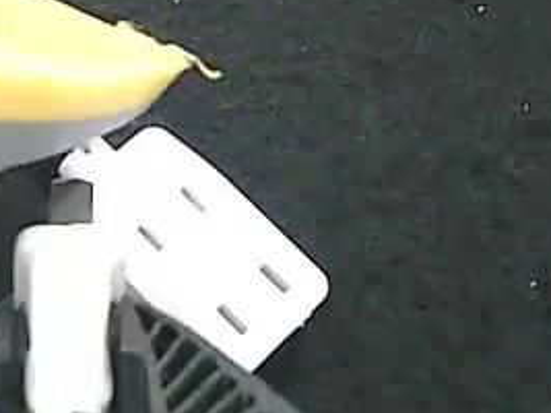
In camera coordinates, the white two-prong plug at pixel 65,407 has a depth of 11 centimetres.
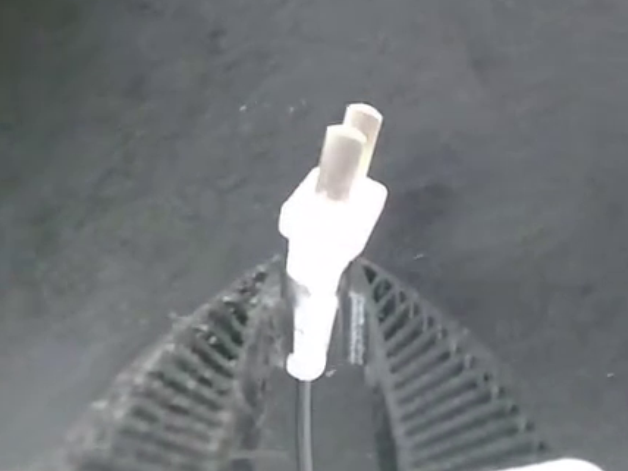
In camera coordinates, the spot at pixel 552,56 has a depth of 16 centimetres.
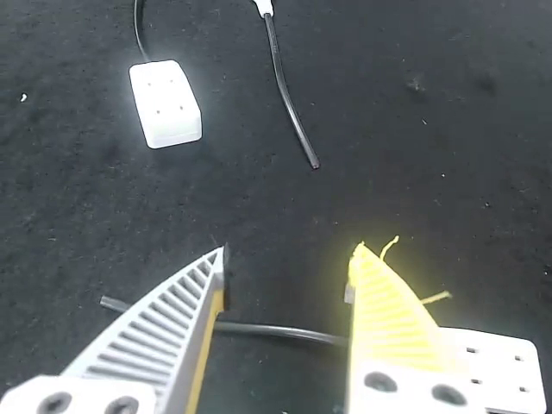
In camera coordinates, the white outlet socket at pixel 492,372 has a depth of 16 centimetres.
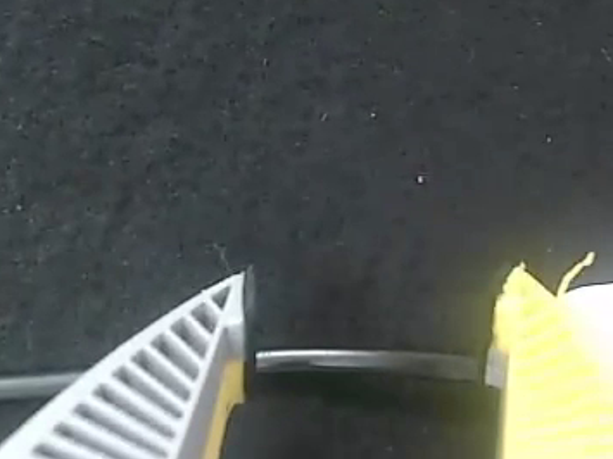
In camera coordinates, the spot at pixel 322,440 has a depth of 15 centimetres.
